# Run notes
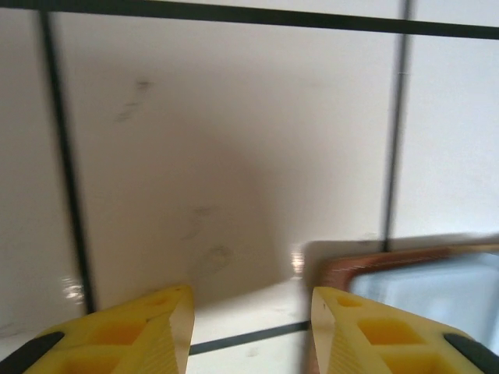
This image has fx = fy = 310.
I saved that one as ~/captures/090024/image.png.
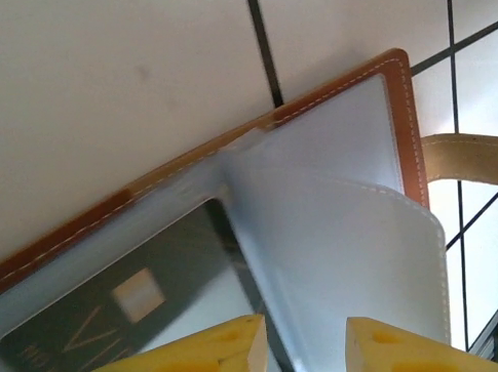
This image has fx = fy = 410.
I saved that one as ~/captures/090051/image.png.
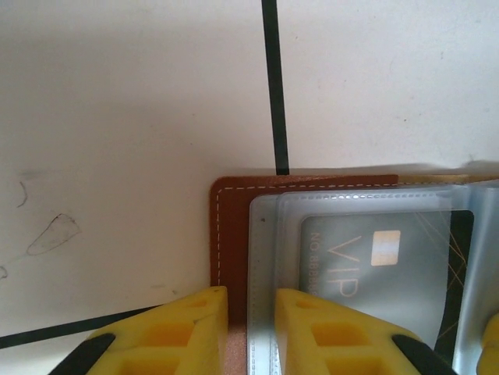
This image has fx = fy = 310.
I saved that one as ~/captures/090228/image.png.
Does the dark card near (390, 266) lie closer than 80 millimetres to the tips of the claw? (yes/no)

yes

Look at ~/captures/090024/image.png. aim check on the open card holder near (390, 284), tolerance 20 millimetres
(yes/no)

no

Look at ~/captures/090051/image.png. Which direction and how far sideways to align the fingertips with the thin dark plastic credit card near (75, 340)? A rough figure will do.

53 millimetres to the left.

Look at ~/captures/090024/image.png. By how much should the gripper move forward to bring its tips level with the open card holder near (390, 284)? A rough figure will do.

Around 10 millimetres to go.

